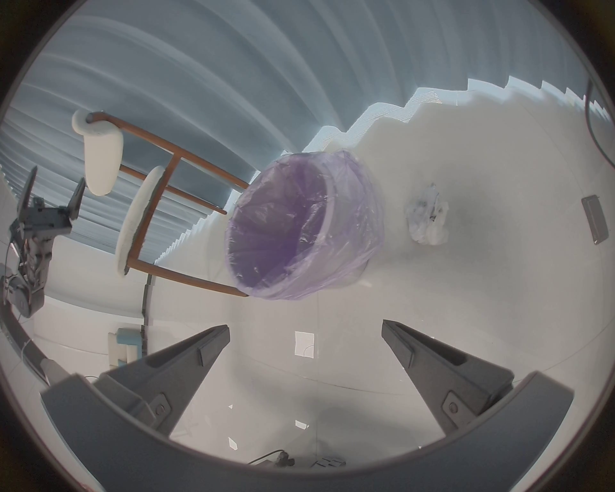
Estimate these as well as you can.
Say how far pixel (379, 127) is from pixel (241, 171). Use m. 0.570
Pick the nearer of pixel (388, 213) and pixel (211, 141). pixel (388, 213)
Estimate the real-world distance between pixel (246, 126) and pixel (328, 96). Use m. 0.322
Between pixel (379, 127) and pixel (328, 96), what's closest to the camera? pixel (328, 96)
